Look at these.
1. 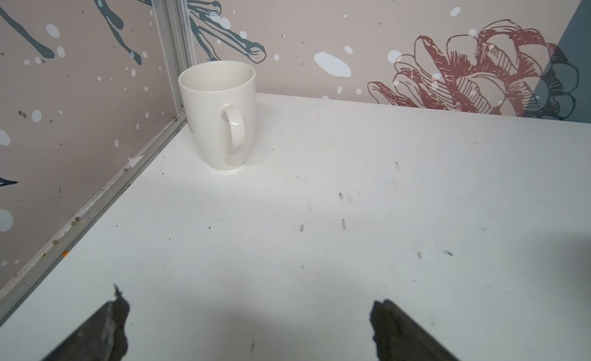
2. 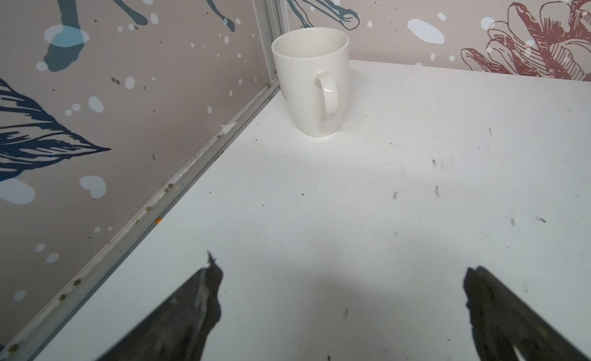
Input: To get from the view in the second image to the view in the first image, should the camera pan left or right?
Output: right
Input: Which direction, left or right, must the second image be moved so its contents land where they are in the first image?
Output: left
